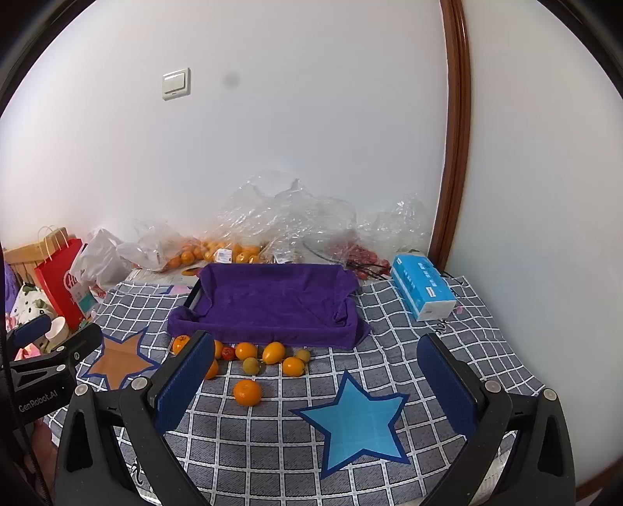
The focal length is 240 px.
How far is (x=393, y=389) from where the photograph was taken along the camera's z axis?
0.310m

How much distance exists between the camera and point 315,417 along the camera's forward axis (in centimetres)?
27.8

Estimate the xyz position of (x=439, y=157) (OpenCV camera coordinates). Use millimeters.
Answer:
(369, -323, 600)

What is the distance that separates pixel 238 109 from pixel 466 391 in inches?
26.67

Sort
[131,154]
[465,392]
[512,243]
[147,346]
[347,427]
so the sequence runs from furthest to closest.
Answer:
[131,154] → [512,243] → [147,346] → [347,427] → [465,392]

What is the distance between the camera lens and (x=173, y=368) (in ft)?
0.235

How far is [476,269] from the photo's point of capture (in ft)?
1.838

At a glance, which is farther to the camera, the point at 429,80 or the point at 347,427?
the point at 429,80

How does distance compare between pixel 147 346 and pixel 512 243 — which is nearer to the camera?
pixel 147 346

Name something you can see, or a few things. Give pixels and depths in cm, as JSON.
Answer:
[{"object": "tray", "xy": [273, 300], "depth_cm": 49.2}, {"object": "fruits", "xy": [269, 356], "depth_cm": 35.4}]

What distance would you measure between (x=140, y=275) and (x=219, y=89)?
0.555 meters

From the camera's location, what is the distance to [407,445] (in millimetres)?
235

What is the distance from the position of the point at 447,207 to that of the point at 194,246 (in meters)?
0.769

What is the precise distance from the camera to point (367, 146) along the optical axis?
0.584 meters

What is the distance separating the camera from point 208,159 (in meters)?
0.565

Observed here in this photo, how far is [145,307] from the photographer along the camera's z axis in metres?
0.448

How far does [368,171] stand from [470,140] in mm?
326

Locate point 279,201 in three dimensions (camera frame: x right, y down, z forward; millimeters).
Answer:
(-95, -164, 604)
